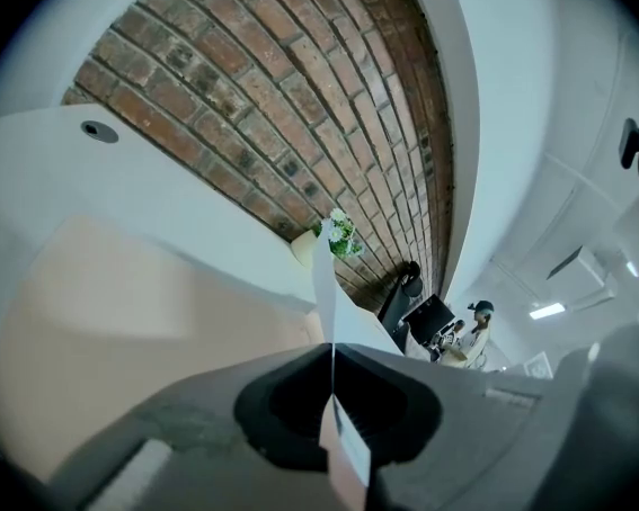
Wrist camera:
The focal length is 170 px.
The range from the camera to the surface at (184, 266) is 6.0 inches.
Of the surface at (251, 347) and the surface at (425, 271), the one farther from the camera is the surface at (425, 271).
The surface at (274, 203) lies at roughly 15.9 inches from the camera.
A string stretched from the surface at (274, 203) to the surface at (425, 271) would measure 50.5 inches.
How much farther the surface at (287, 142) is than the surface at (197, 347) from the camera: 8.4 inches.
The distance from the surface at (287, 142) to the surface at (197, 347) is 15.1 inches.
